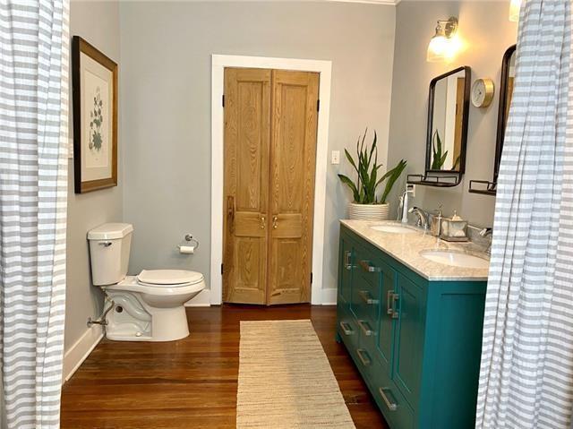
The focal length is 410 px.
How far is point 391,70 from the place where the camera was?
3.55 m

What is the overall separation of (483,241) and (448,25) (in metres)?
1.35

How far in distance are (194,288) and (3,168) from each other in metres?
1.86

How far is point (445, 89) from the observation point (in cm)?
260

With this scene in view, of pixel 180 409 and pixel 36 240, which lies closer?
pixel 36 240

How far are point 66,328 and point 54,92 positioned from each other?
1668 mm

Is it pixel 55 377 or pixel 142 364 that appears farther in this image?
pixel 142 364

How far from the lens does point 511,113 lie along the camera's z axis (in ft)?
4.46

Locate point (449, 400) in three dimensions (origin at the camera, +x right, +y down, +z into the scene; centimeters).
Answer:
(64, 73, 159)

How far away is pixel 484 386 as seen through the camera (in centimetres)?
141

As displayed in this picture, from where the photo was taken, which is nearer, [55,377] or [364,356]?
[55,377]

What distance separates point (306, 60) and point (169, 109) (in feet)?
3.96

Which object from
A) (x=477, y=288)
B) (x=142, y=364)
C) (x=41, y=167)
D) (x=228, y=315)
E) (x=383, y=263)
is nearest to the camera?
(x=41, y=167)

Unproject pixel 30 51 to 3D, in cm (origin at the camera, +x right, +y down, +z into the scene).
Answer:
(-69, -44, 111)

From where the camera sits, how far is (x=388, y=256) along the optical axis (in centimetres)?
198

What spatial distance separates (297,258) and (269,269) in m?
0.27

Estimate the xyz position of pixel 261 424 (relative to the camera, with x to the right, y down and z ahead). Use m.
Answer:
(-0.12, 1.01, 1.97)

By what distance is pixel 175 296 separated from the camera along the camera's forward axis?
2773 millimetres

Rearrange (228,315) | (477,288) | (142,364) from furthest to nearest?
(228,315) → (142,364) → (477,288)

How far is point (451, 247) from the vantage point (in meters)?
2.12

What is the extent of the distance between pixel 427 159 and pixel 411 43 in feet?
3.40

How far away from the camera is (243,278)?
11.8ft

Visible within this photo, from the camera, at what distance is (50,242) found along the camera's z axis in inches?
45.0
